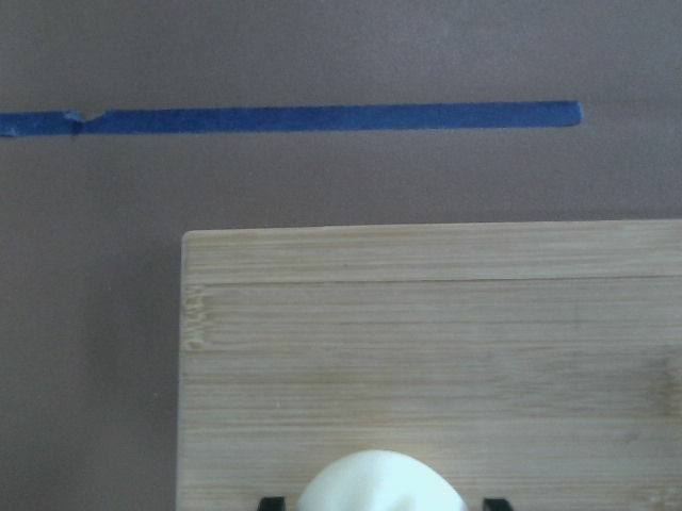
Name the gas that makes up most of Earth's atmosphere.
Nitrogen
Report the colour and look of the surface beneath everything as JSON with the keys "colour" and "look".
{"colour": "grey-brown", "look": "plain and flat"}
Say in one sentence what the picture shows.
The picture shows a wooden board on a plain surface near a strip of blue tape, with part of a white, rounded object at the bottom edge.
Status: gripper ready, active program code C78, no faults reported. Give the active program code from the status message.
C78
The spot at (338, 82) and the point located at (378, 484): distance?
14.4 centimetres.
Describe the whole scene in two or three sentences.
A light wooden board with visible grain lies on a plain grey-brown surface, with a strip of blue tape stuck down beyond it. A smooth, white, rounded object is partly visible at the bottom edge, between two small dark tips that are probably the gripper's.
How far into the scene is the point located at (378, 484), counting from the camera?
13.8 centimetres.
